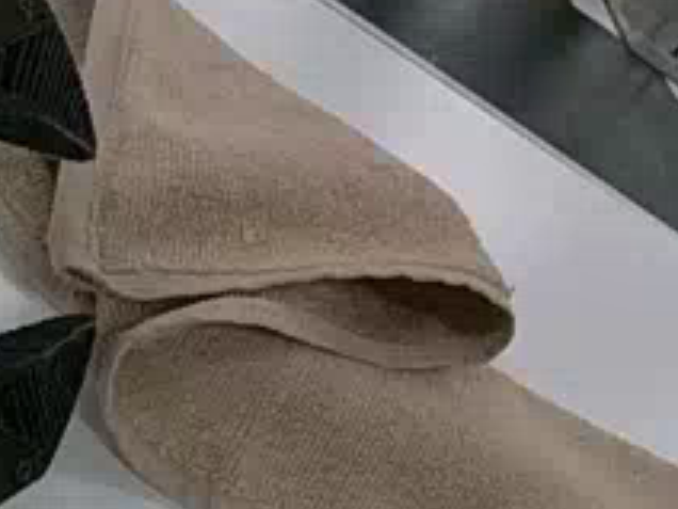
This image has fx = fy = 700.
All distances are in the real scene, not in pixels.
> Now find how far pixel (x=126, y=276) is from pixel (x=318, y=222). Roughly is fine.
about 65 mm
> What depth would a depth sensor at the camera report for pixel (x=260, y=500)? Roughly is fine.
about 201 mm
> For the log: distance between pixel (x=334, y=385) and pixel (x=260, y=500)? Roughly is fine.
about 42 mm
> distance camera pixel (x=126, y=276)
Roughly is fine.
about 206 mm
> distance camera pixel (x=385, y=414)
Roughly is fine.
about 223 mm
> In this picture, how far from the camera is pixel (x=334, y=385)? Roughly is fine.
about 222 mm
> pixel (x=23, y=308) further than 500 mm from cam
no
